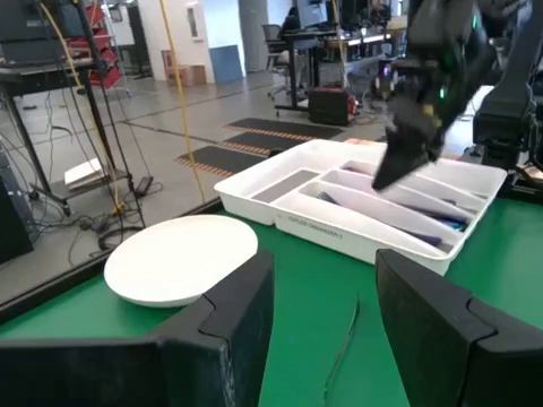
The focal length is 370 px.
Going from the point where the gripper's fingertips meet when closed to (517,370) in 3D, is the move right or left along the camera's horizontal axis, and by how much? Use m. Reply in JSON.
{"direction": "right", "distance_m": 0.017}

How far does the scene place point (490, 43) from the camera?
1.323ft

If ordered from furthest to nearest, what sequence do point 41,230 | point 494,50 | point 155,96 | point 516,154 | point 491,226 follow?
1. point 155,96
2. point 41,230
3. point 516,154
4. point 491,226
5. point 494,50

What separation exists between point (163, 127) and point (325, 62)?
2188 millimetres

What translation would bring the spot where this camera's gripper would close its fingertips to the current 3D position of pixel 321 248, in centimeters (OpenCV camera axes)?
(5.3, 4.1, 39.3)

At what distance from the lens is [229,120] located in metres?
4.65

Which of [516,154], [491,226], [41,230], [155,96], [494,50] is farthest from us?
[155,96]

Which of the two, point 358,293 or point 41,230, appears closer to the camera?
point 358,293

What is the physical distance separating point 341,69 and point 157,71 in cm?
309.0

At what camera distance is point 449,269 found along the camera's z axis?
434mm

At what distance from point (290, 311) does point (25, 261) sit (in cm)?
231.1

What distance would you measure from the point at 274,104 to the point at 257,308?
5.06 m

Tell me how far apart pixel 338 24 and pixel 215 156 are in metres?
2.26

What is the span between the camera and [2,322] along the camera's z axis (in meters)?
0.43

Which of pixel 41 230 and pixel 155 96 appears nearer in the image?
pixel 41 230

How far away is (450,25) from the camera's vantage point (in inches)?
13.59

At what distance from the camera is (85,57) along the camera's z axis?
2.63 metres

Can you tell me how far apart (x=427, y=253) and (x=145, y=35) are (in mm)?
6393

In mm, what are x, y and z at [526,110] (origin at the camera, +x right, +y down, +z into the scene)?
(384, -141, 527)

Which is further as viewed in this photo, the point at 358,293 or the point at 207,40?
the point at 207,40

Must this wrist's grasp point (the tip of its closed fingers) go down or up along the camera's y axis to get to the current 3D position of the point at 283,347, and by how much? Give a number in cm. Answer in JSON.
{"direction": "down", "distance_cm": 12.0}

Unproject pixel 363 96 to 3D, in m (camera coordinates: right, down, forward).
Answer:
(1.194, -1.379, 4.682)

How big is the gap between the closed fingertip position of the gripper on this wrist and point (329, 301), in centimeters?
31.5

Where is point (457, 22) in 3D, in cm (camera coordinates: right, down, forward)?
(17.9, -17.5, 34.2)

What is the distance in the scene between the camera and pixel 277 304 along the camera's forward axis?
41.0 centimetres

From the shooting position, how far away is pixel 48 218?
2.64 meters

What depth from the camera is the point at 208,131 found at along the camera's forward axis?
14.150 feet
